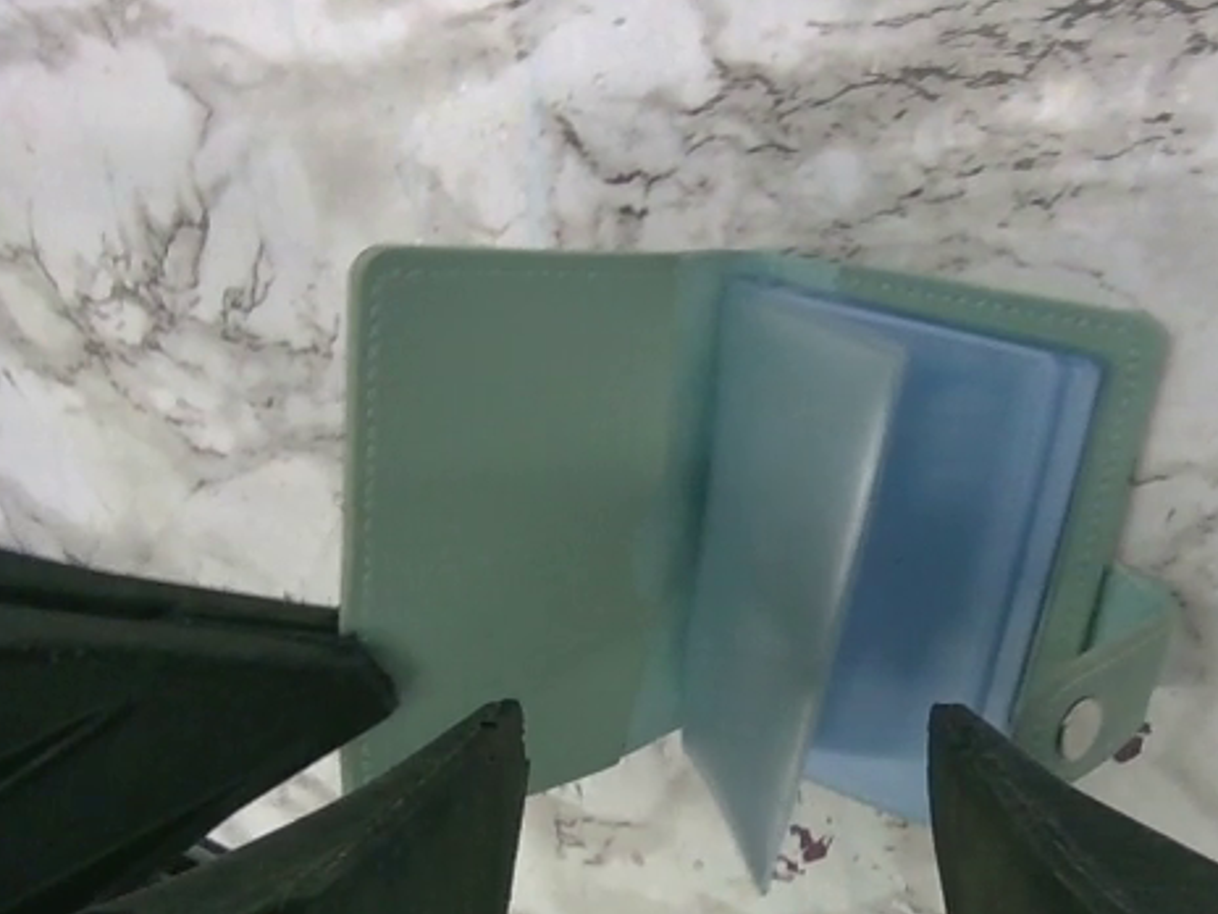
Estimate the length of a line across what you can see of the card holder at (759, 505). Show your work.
Physical size ~ 13.1 cm
Edge pixels: (346, 554), (1144, 578)
Size in the image = sqrt((1144 - 346)**2 + (578 - 554)**2) = 798 px
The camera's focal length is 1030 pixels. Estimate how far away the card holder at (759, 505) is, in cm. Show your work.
Distance from the camera = focal length * physical size / size in the image = 1030 * 13.1 / 798 = 16.9 cm
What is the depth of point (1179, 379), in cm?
16.6
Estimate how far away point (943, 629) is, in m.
0.172
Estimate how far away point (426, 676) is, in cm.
17.2
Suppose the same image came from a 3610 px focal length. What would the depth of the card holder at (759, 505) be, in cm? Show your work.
Distance from the camera = focal length * physical size / size in the image = 3610 * 13.1 / 798 = 59.3 cm
